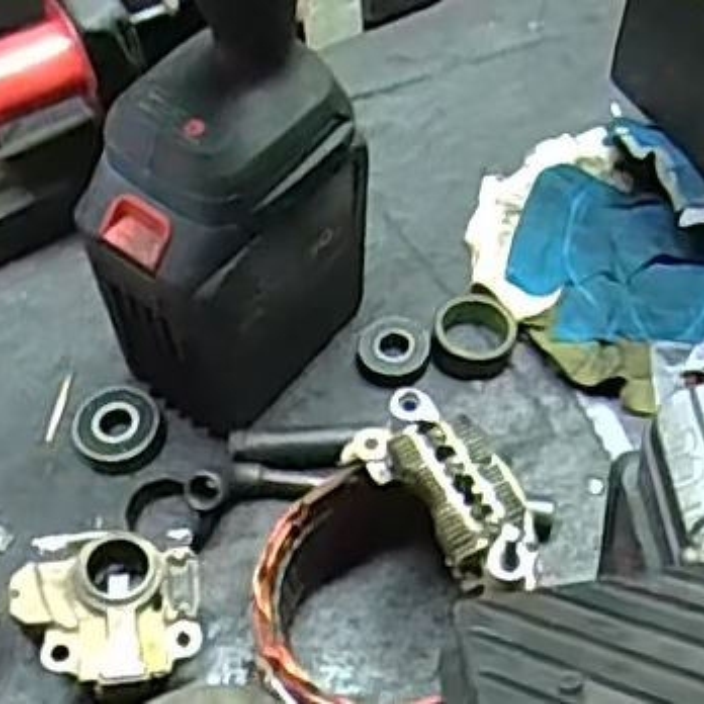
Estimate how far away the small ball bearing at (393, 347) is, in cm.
58.7
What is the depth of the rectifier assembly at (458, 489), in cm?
45.4
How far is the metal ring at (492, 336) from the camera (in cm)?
58.9
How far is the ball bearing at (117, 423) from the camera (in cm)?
56.8
